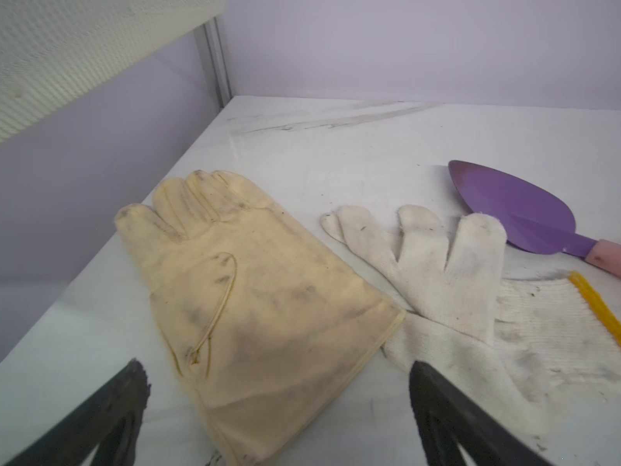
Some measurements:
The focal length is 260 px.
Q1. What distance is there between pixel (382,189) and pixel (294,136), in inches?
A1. 5.6in

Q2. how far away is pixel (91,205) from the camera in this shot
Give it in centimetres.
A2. 24.6cm

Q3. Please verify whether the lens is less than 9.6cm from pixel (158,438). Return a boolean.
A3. False

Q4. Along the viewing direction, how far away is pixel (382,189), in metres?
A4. 0.269m

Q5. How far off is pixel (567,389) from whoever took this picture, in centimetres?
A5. 15.5cm

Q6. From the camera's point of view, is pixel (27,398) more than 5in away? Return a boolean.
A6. True

